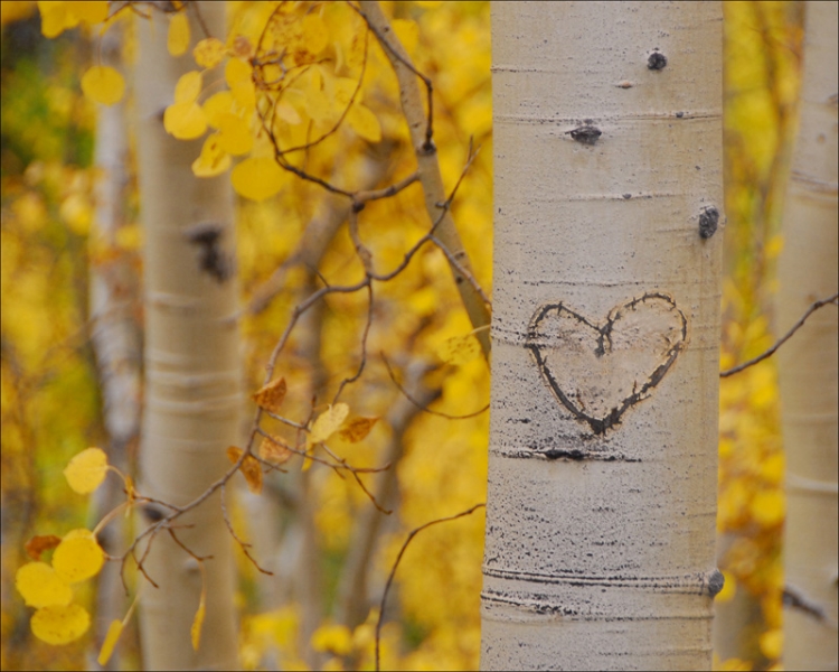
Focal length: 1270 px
teleop here, will the cluster of yellow leaves seen at (64, 562) fit between the pads at 0.1ft open? Yes or no?
No
How long is the cluster of yellow leaves seen at (64, 562) physically? (in feet) Answer in a sentence.
At full length, the cluster of yellow leaves seen at (64, 562) measures close to 0.7ft.
